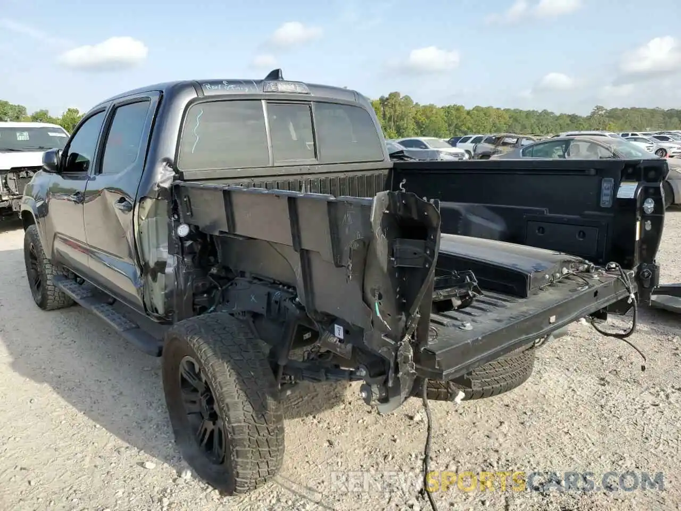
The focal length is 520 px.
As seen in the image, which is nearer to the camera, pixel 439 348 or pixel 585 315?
pixel 439 348

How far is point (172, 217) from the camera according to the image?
124 inches

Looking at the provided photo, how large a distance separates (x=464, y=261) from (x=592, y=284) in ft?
2.20

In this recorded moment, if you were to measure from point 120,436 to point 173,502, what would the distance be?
784 millimetres

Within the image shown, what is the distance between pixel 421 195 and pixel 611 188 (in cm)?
152

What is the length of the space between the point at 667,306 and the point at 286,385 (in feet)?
12.3

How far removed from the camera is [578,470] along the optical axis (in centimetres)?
276

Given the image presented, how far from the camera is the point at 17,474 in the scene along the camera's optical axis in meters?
2.86

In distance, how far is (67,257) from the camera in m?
4.71

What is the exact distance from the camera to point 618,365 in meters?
3.89

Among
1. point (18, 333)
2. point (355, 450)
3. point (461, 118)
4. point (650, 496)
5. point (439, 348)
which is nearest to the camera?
point (439, 348)

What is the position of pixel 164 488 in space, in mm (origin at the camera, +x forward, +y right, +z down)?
(2723, -916, 1209)

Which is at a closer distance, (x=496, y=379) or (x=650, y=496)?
(x=650, y=496)

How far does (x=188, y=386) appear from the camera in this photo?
293 cm

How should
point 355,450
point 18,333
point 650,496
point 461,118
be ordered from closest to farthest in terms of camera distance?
point 650,496 → point 355,450 → point 18,333 → point 461,118

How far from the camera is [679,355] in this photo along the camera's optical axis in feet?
13.2

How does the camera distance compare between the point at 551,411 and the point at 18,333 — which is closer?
the point at 551,411

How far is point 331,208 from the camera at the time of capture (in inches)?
79.5

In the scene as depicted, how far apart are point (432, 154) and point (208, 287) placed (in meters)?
15.0

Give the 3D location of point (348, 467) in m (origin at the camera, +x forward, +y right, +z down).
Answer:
(2.86, 0.04, 1.16)

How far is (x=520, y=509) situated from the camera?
98.3 inches

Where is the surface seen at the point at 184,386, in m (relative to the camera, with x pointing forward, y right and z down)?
(2.95, -0.87, 0.73)

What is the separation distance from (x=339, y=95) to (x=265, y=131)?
32.4 inches
